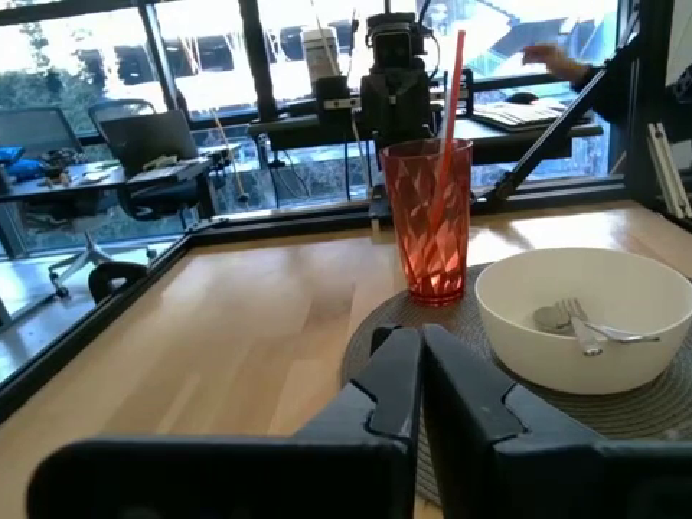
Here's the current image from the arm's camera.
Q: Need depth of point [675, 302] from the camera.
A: 325 mm
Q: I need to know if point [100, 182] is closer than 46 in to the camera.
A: no
